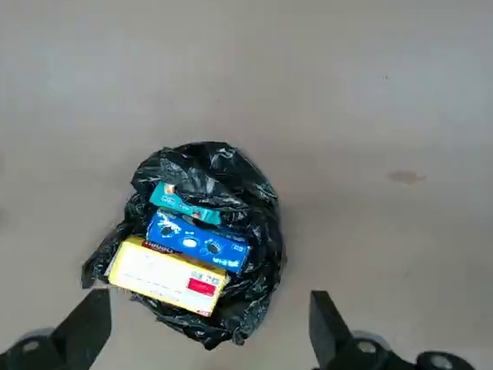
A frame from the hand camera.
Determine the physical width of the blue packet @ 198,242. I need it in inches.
I'd say 2 in.

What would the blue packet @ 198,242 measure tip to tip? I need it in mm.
177 mm.

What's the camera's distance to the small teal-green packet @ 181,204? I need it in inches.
I'd estimate 22 in.

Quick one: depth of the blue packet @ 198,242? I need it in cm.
It's roughly 59 cm from the lens.

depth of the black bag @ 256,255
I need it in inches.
The depth is 25 in.

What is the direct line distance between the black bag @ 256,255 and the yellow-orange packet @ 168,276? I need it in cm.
Roughly 17 cm in a straight line.

